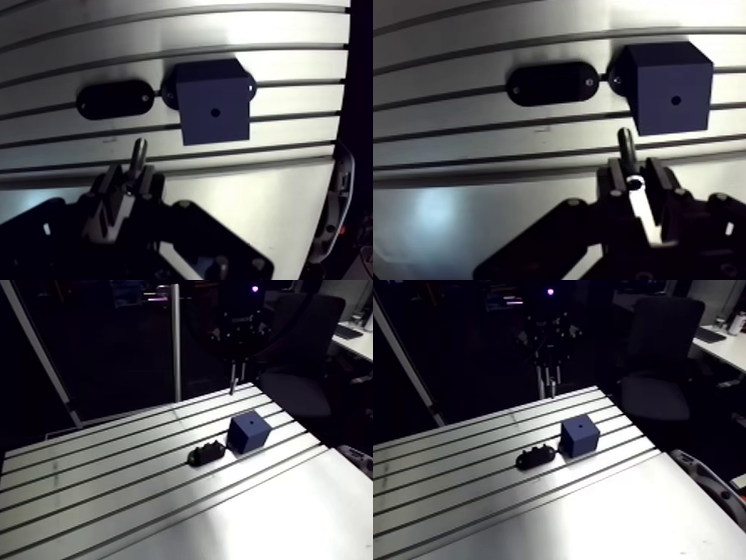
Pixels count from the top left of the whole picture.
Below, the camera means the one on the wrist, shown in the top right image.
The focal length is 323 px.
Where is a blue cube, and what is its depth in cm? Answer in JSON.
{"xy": [669, 88], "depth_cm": 29.0}
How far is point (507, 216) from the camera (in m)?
0.466
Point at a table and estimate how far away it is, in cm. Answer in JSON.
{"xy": [433, 221], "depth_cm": 47.6}
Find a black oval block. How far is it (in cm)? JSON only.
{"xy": [550, 83], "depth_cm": 34.5}
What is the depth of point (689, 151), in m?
0.417
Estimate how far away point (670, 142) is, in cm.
41.0
